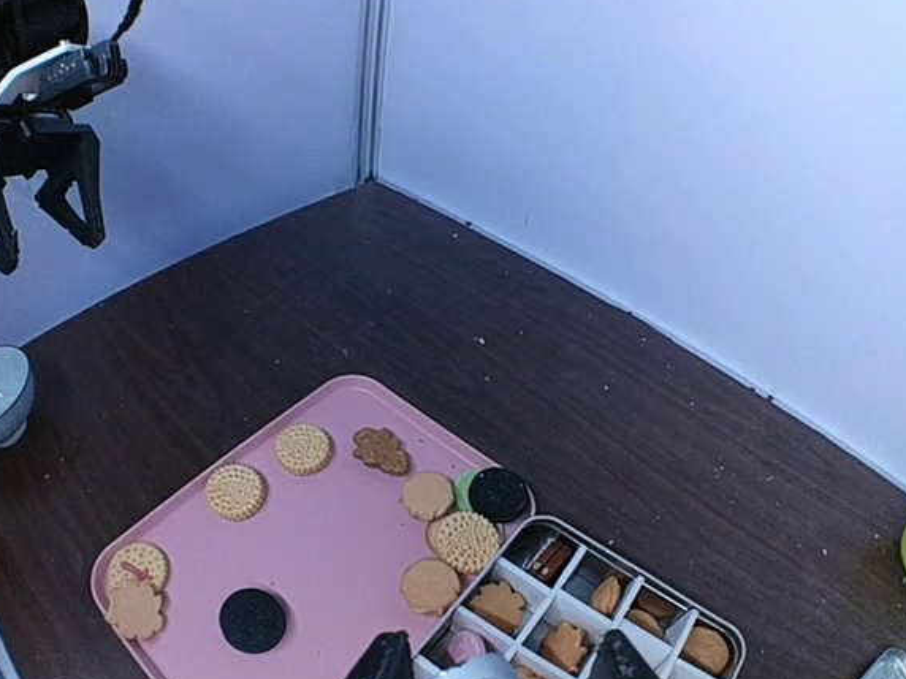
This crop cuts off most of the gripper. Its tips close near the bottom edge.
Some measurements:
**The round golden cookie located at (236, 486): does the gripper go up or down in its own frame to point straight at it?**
Down.

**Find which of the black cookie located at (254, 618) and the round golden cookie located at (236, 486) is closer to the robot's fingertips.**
The black cookie.

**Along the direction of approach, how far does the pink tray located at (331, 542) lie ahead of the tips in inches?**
Around 8.9 inches.

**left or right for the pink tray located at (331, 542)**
Left.

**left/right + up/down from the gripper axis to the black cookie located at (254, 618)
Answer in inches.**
6.4 inches left; 7.5 inches down.

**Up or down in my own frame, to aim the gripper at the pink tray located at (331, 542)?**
Down.

